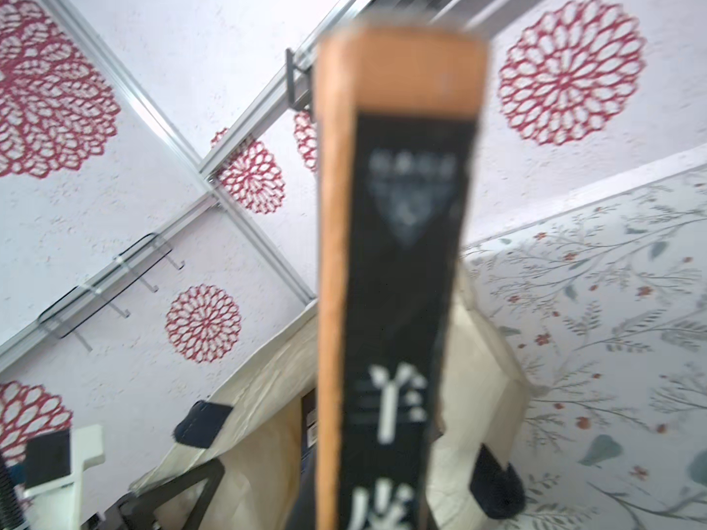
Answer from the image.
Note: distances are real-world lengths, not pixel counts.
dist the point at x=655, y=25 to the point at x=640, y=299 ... 31.4 cm
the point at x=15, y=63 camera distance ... 64.9 cm
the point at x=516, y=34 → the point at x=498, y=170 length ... 18.7 cm
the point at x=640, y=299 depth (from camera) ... 33.5 cm
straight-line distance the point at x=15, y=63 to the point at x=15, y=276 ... 39.4 cm
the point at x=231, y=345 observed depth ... 80.5 cm
